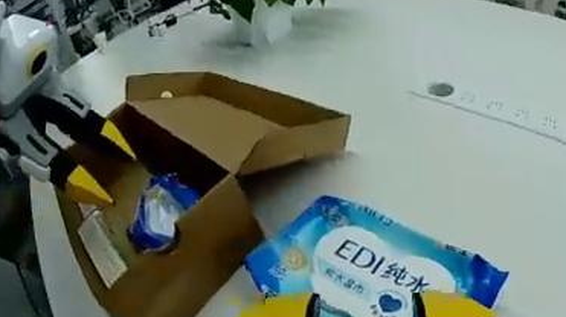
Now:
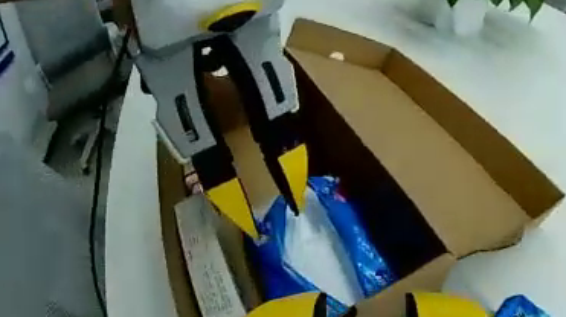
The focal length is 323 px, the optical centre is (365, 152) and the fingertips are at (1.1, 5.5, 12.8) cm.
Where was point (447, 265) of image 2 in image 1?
[235, 183]
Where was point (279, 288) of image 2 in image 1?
[148, 247]
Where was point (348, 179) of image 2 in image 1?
[185, 172]
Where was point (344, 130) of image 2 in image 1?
[174, 140]
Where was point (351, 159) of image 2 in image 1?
[180, 155]
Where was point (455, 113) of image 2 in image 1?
[253, 97]
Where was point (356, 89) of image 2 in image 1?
[182, 111]
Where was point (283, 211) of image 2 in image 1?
[145, 207]
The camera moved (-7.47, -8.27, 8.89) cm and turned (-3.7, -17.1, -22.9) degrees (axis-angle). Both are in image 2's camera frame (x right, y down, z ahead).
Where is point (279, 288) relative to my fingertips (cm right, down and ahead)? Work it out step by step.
Match in image 1: (148, 247)
Lens distortion: too large to triangulate
Estimated depth ≈ 18.6 cm
Right of the camera ≈ -5.4 cm
Down from the camera ≈ 8.6 cm
Offset = (right, down, depth) − fingertips = (-5.4, 8.6, 18.6) − (1.1, 5.5, 12.8) = (-6.5, 3.1, 5.8) cm
Would closing now pinch that exact spot? no
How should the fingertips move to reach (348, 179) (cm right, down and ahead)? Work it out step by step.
Match in image 1: (185, 172)
Lens distortion: too large to triangulate
Estimated depth ≈ 26.8 cm
Right of the camera = (x − centre x) × depth ÷ focal length = (348 − 365) × 26.8 ÷ 323 = -1.4 cm
Down from the camera = (y − centre y) × depth ÷ focal length = (179 − 152) × 26.8 ÷ 323 = 2.2 cm
Offset = (right, down, depth) − fingertips = (-1.4, 2.2, 26.8) − (1.1, 5.5, 12.8) = (-2.5, -3.3, 14.0) cm
Would closing now pinch that exact spot? no
